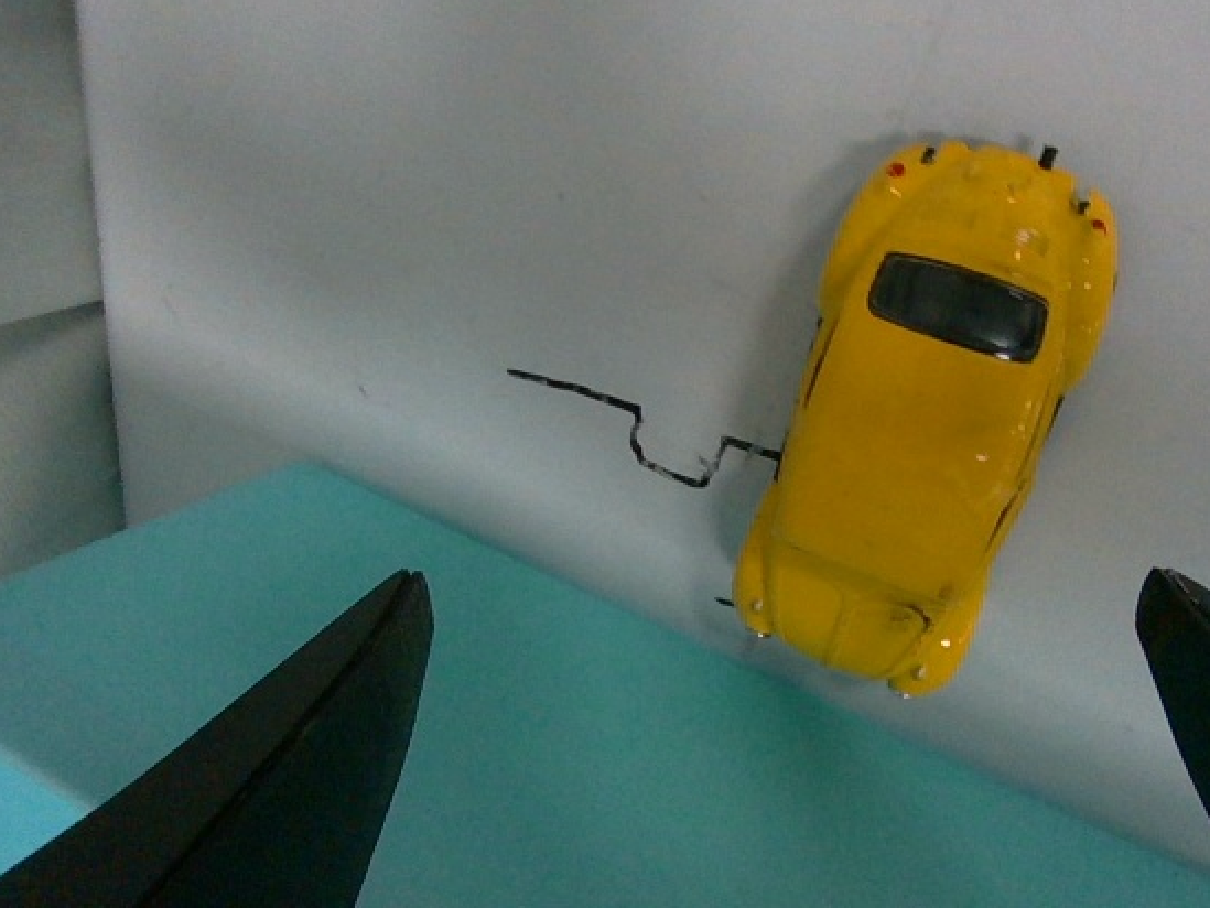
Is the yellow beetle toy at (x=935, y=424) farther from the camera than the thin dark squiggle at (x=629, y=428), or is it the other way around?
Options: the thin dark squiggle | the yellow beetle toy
the thin dark squiggle
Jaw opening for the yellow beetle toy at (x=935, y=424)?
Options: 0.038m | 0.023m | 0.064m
0.038m
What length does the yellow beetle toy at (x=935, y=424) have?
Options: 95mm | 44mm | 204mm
95mm
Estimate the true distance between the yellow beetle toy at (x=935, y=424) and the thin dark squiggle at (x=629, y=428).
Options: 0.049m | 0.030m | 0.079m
0.079m
